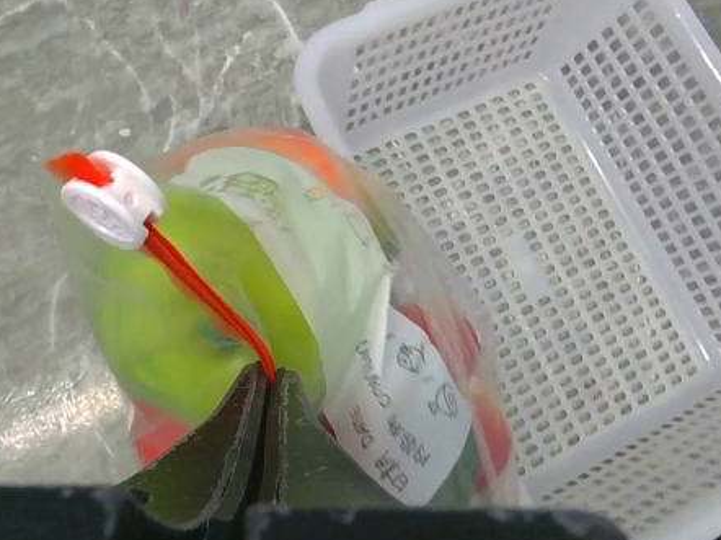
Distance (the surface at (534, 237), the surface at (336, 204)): 13.1 inches
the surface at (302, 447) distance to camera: 3.7 inches
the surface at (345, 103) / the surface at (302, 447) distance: 14.0 inches
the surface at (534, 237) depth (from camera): 19.5 inches
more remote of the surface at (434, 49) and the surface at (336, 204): the surface at (434, 49)
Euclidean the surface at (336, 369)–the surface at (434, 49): 12.1 inches
